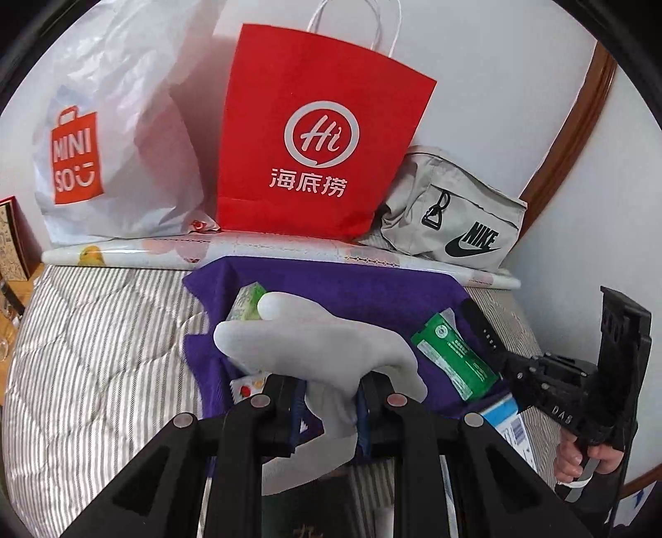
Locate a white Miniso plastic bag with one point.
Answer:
(107, 157)

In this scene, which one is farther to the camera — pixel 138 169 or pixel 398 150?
pixel 398 150

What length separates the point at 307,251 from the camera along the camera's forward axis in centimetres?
29.8

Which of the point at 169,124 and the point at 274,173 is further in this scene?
the point at 274,173

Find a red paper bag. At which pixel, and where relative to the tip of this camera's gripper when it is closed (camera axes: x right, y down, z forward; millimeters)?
(313, 136), offset (-15, -202, 118)

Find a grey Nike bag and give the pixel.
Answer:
[454, 214]

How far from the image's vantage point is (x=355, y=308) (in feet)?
1.009

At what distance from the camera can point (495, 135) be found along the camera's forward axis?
375mm

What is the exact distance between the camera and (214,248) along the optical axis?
0.851 ft

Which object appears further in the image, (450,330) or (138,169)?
(450,330)

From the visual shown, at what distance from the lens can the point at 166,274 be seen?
25.8 centimetres

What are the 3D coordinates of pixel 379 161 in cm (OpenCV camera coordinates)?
(6.5, -15.7, 28.7)

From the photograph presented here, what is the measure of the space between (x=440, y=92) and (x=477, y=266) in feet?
1.065

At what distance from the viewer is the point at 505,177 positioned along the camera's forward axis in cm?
47.0

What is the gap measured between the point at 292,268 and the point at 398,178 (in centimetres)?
22.7

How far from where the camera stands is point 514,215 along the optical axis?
405 mm

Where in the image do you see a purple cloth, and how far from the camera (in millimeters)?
(373, 289), 321 millimeters

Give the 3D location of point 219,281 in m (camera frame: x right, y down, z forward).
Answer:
(-0.105, -0.005, 0.233)

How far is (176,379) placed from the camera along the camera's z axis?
0.637 feet

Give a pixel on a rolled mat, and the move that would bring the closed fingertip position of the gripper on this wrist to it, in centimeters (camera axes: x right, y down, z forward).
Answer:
(269, 249), offset (-6.5, -7.7, 15.1)

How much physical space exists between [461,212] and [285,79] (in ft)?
1.039

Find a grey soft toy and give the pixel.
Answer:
[313,338]

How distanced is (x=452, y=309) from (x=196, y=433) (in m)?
0.349
